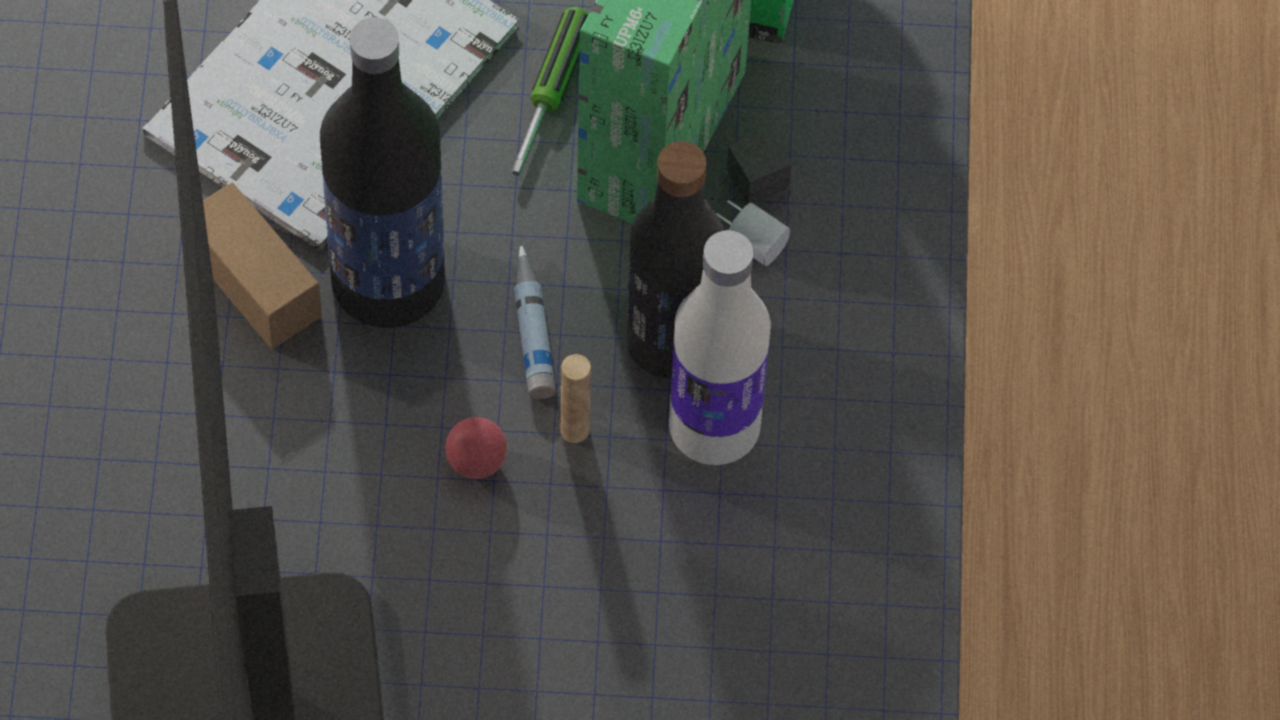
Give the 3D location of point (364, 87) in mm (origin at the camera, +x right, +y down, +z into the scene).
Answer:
(-169, -167, 2734)

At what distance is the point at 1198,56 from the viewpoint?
12.877 ft

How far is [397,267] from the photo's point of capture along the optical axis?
288.6 cm

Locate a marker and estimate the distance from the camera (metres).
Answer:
[533,331], 2.938 metres

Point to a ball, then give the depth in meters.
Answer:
(476, 448), 2.875 meters

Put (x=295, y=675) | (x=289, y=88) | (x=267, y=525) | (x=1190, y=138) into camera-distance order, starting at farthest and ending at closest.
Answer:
(x=1190, y=138)
(x=289, y=88)
(x=295, y=675)
(x=267, y=525)

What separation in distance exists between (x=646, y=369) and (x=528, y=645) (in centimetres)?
21.2

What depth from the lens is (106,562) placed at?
2.87m

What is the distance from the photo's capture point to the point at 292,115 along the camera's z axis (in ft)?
9.91

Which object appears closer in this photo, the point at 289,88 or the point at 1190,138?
the point at 289,88

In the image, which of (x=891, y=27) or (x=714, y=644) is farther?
(x=891, y=27)

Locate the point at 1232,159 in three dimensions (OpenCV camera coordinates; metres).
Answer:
(0.514, -0.174, 3.876)

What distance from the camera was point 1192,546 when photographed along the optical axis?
3.70m

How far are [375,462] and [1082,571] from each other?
95.2cm

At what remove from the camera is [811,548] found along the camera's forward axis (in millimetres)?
2888

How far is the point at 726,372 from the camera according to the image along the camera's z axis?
2.80 metres

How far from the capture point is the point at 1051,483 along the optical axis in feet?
12.22

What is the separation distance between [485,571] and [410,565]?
0.05 meters

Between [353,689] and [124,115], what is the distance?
45.9 cm
